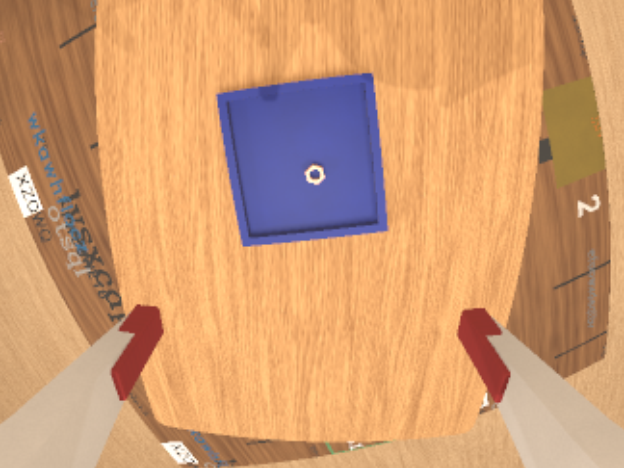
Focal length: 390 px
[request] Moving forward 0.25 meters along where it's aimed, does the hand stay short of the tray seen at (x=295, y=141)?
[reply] No.
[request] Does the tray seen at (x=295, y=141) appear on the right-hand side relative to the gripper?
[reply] No.
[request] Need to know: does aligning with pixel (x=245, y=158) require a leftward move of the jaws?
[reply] Yes.
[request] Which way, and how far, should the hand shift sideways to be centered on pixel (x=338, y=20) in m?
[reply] Right by 0.020 meters.
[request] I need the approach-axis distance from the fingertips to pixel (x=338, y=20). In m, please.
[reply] 0.191 meters.
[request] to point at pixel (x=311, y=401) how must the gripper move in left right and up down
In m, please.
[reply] Left by 0.001 meters / down by 0.229 meters.
